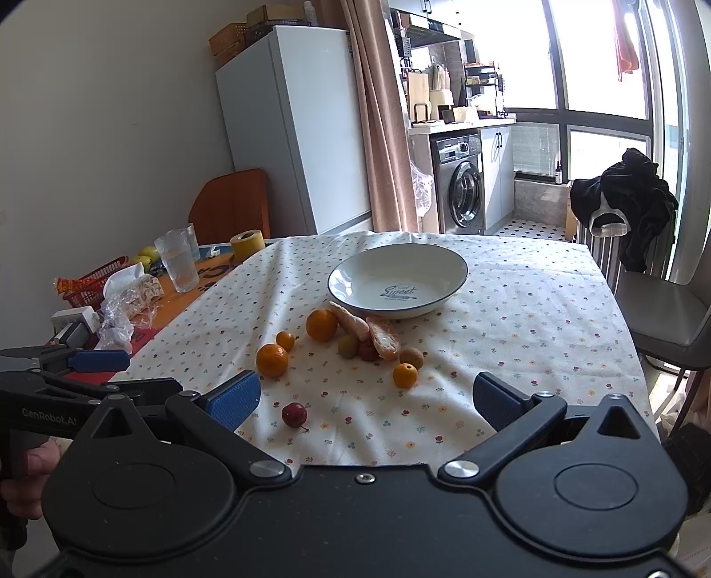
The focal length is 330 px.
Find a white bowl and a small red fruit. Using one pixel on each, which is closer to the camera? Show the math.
White bowl: at (397, 278), depth ≈ 54.0 cm
Small red fruit: at (294, 414), depth ≈ 30.5 cm
Compare the depths: 30.5 < 54.0
Answer: small red fruit
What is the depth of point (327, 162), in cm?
124.0
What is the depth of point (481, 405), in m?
0.120
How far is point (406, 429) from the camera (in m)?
0.295
